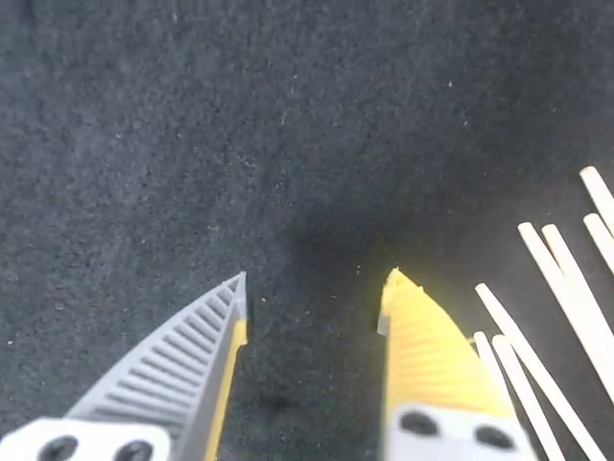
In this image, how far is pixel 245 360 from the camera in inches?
6.24

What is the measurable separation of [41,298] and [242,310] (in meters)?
0.08

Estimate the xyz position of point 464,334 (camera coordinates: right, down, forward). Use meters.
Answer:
(0.062, 0.040, 0.161)

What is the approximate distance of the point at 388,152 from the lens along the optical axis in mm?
140

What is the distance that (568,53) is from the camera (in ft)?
0.44

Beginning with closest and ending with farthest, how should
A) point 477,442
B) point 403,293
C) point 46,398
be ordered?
point 477,442
point 403,293
point 46,398

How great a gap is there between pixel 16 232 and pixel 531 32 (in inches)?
6.70

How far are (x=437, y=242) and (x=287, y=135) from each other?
63 mm

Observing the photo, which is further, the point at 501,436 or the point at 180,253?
the point at 180,253

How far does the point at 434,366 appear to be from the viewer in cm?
9.1

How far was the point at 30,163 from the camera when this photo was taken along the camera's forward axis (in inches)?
5.22

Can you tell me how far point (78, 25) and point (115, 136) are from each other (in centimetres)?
3.2

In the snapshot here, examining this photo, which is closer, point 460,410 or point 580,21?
point 460,410

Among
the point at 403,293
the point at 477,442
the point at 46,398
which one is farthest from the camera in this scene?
the point at 46,398

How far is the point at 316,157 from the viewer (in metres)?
0.14

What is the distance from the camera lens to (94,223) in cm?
13.9

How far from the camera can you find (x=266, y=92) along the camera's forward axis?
132 mm

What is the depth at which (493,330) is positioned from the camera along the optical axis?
16.0 cm

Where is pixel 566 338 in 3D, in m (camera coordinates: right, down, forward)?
(0.102, 0.043, 0.166)

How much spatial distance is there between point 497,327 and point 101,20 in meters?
0.16

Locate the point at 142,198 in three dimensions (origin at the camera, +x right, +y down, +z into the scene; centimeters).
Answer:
(-4.9, -0.8, 13.8)

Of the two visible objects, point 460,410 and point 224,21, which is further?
point 224,21

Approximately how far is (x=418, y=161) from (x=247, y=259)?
0.213ft
